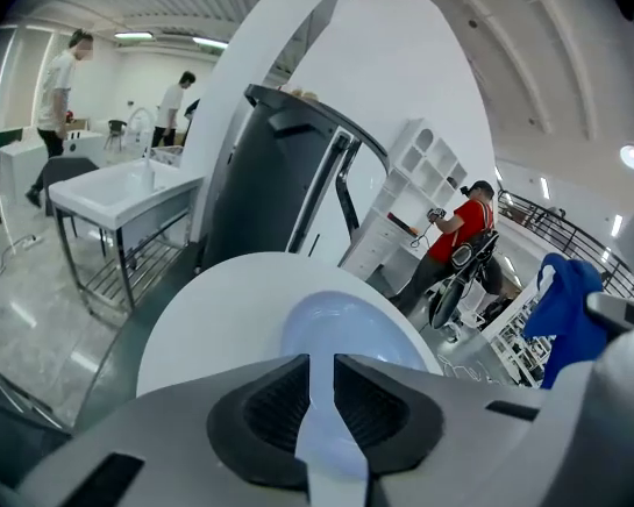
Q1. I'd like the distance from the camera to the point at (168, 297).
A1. 78.3 centimeters

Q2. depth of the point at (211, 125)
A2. 80.7 centimeters

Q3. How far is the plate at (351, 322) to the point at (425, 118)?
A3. 243.8 centimeters

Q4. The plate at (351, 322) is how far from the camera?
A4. 25.2 centimeters

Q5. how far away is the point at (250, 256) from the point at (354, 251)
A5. 155.4 centimeters

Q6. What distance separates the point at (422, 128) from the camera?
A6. 149.6 centimeters

